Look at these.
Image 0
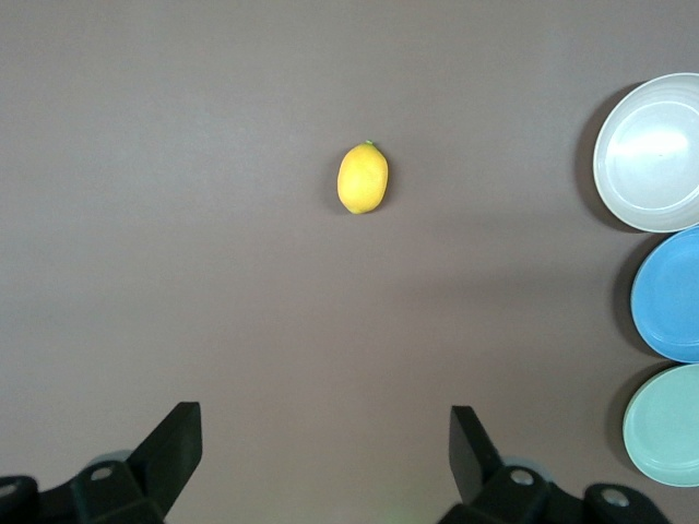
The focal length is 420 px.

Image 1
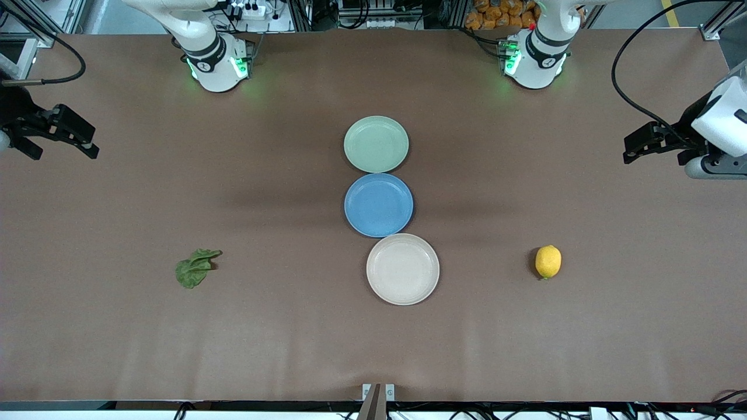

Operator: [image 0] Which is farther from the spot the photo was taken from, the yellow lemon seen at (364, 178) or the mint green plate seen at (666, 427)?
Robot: The mint green plate
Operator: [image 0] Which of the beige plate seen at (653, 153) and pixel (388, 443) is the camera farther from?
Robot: Pixel (388, 443)
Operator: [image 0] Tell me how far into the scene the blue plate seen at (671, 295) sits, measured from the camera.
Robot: Roughly 58.5 cm
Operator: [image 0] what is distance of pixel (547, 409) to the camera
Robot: Roughly 62.9 cm
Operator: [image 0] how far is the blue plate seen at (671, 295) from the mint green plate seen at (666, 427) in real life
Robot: Roughly 20.0 cm
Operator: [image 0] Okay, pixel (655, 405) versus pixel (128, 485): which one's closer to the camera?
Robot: Pixel (128, 485)
